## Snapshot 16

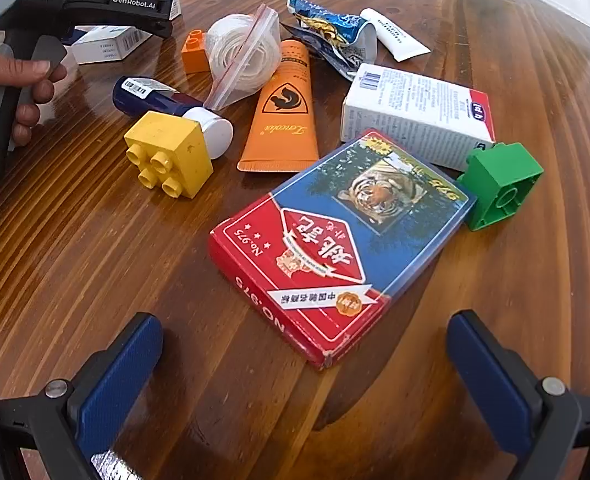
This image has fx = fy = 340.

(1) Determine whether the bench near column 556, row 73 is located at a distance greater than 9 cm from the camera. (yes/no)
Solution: Yes
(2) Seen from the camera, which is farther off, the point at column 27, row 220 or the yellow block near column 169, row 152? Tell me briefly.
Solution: I'd go with the point at column 27, row 220.
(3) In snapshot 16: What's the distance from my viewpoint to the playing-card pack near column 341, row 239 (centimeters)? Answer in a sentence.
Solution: The playing-card pack near column 341, row 239 sits about 11 cm away.
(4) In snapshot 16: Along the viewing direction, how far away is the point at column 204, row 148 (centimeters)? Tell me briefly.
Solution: The depth is 14 cm.
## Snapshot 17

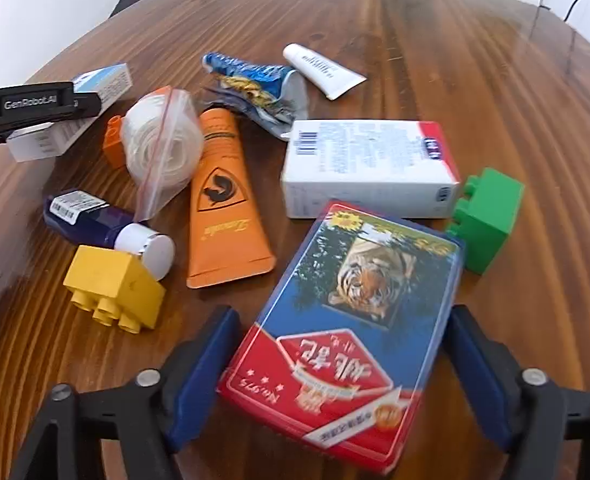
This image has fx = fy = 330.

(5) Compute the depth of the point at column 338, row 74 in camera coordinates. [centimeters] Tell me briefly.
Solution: Somewhere near 21 cm.
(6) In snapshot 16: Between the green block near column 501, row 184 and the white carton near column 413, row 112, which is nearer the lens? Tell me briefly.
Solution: the green block
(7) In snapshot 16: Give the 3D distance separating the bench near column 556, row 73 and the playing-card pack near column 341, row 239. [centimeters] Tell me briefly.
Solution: It's about 31 cm.
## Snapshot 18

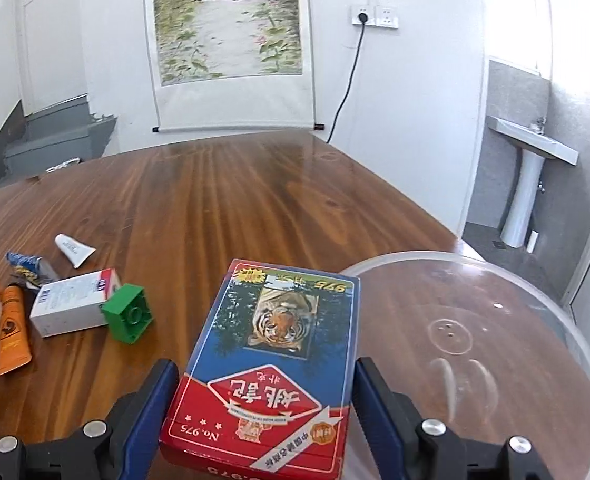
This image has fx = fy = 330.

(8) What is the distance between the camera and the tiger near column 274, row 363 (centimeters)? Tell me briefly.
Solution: The depth is 10 cm.
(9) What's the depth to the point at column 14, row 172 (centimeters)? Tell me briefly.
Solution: Estimated at 148 cm.
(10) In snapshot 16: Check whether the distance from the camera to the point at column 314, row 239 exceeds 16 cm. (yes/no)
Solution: No
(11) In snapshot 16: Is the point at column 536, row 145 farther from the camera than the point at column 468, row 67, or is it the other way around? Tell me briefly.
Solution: The point at column 468, row 67 is more distant.
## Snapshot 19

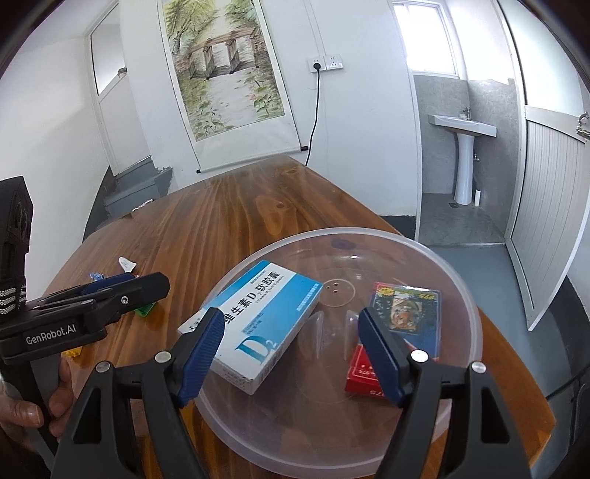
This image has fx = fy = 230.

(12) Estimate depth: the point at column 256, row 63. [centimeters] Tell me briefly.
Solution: 92 cm from the camera.
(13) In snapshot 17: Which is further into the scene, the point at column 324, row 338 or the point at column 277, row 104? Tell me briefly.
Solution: The point at column 277, row 104.
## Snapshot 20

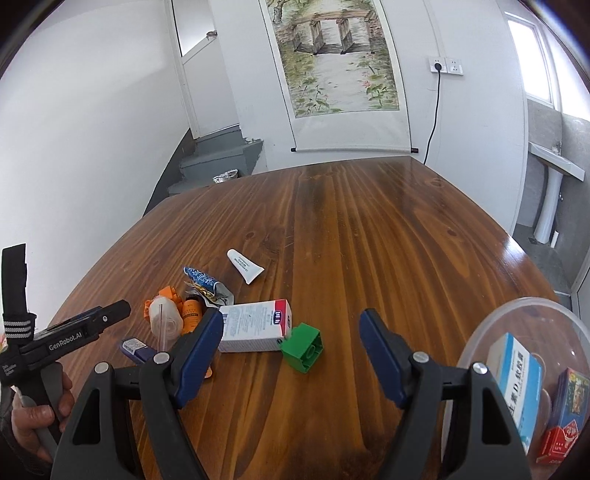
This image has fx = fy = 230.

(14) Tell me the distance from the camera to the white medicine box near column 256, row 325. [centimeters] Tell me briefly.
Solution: Estimated at 20 cm.
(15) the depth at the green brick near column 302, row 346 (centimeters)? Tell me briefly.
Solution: That's 17 cm.
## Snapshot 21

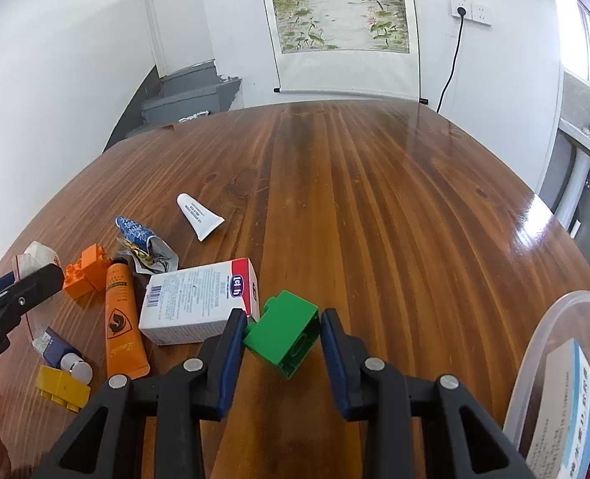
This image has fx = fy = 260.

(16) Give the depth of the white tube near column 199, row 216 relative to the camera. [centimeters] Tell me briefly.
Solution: Its depth is about 23 cm.
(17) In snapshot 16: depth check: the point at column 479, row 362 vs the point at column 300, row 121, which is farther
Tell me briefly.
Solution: The point at column 300, row 121 is farther.
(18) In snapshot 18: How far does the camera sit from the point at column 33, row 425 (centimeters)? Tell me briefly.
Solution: Roughly 13 cm from the viewpoint.
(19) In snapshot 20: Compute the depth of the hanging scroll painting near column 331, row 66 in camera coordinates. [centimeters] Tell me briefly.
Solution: About 91 cm from the camera.
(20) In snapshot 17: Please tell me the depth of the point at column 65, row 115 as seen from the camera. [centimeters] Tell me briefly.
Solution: The point at column 65, row 115 sits about 17 cm away.
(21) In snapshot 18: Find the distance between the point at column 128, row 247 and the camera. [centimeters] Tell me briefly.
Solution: Looks like 33 cm.
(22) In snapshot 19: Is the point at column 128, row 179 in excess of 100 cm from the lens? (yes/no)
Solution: Yes
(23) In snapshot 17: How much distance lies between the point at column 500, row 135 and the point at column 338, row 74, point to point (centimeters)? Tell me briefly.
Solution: About 12 cm.
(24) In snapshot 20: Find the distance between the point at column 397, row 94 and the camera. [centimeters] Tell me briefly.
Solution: I'd say 83 cm.
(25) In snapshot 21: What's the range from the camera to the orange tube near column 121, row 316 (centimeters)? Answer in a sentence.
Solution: The orange tube near column 121, row 316 sits about 15 cm away.
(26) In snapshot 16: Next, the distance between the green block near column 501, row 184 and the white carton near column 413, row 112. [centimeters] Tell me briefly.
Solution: It comes to 5 cm.
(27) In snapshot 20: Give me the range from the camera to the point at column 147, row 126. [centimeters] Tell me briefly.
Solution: It's roughly 146 cm from the lens.
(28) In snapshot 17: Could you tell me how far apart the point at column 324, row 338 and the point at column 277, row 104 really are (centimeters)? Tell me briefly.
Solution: That's roughly 13 cm.
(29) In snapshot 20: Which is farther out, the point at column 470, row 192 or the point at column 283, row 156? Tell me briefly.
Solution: It would be the point at column 283, row 156.
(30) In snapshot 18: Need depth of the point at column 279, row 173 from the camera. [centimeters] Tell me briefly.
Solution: Roughly 52 cm.
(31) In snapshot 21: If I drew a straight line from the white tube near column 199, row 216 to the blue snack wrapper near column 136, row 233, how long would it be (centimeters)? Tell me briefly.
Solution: Around 7 cm.
